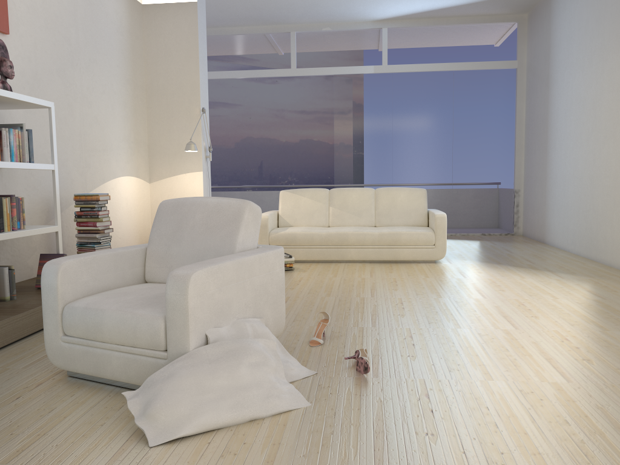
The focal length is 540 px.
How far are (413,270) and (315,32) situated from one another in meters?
5.38

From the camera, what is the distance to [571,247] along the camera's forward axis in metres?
6.80

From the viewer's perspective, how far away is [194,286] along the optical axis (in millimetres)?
2253

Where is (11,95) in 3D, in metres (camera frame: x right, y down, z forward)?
(-1.98, -0.90, 3.56)

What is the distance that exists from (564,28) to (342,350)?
19.9 ft

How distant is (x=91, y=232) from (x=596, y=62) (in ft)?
18.6

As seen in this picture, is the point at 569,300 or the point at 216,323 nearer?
the point at 216,323

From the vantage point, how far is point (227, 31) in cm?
919

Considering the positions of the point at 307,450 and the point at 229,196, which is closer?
the point at 307,450

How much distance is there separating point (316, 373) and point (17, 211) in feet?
8.10

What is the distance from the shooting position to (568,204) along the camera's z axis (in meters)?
6.88

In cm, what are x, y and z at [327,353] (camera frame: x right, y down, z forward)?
(10, 66, 294)

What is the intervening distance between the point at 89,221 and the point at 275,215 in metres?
2.46

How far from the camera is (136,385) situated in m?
2.44

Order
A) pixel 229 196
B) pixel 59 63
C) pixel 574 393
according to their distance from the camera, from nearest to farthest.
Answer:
pixel 574 393, pixel 59 63, pixel 229 196

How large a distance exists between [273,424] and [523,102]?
8.14 m

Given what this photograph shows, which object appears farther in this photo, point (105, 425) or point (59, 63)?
point (59, 63)

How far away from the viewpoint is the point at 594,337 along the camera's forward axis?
3.16 meters

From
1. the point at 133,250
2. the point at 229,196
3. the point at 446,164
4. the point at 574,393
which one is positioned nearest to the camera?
the point at 574,393

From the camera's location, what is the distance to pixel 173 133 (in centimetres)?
683

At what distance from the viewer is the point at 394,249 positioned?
611 centimetres

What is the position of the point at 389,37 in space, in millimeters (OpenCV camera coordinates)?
(1423, -3491, 9598)

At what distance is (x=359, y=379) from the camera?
8.35ft
